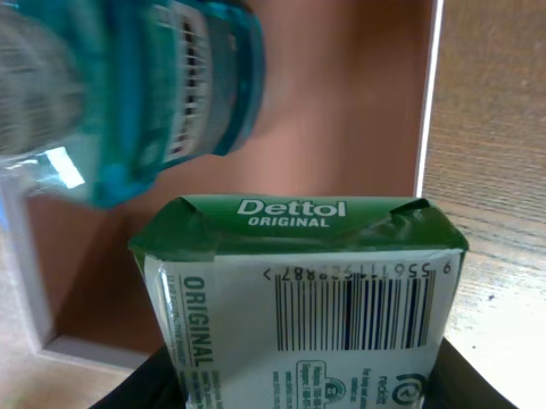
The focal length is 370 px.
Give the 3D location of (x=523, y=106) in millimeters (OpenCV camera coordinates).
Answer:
(133, -52, 188)

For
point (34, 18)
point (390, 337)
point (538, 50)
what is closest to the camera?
point (390, 337)

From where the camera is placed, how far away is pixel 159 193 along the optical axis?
26.6 centimetres

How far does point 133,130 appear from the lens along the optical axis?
12.1 cm

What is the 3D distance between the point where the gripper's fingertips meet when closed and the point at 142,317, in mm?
175

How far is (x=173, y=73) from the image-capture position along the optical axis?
13.3 centimetres

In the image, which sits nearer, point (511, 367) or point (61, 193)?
point (61, 193)

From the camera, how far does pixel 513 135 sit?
0.635 ft

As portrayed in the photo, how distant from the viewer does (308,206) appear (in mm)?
69

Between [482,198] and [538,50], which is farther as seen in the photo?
[482,198]

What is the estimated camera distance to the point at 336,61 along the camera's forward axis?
0.207 m

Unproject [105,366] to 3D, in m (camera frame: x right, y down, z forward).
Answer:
(-0.089, 0.086, 0.200)

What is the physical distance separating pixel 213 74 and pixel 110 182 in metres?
0.066

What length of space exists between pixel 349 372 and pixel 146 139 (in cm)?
9.8

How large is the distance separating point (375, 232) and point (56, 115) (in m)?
0.087

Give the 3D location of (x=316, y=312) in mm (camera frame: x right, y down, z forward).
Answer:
(7, 18, 61)

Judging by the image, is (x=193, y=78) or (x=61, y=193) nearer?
(x=61, y=193)

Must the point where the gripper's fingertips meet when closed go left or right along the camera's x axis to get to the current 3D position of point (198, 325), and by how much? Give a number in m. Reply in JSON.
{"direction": "left", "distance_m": 0.017}

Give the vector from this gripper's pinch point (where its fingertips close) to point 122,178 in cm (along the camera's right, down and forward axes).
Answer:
(-5.4, -4.3, 2.9)

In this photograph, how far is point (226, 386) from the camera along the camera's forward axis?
0.069 meters

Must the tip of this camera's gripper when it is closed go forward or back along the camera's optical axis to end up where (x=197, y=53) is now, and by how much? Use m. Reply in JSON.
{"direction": "forward", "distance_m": 0.050}

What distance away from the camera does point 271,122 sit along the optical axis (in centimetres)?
22.8

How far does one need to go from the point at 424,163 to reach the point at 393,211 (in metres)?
0.162

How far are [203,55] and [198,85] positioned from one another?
13 millimetres

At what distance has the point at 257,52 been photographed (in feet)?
0.668

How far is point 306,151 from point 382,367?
0.174 meters

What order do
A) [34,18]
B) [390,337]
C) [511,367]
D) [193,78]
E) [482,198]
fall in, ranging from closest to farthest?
[390,337]
[34,18]
[193,78]
[482,198]
[511,367]
